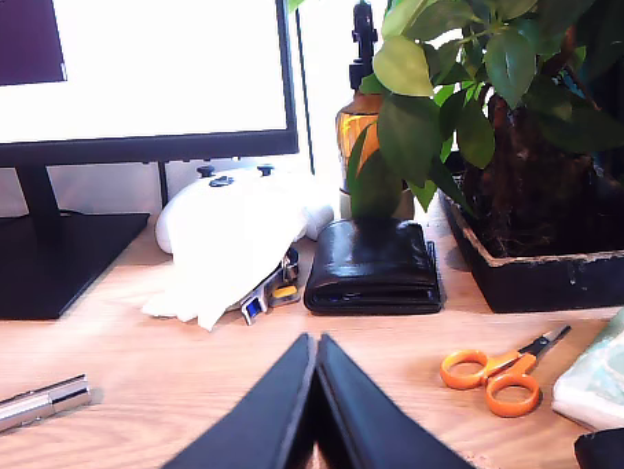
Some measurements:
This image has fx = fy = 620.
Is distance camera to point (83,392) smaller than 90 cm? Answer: Yes.
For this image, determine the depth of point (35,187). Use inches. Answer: 23.1 in.
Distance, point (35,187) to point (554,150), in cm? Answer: 45.5 cm.
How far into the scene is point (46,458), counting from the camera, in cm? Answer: 34.1 cm.
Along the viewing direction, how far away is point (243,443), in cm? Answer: 8.6 cm.
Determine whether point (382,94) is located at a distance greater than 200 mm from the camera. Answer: Yes.
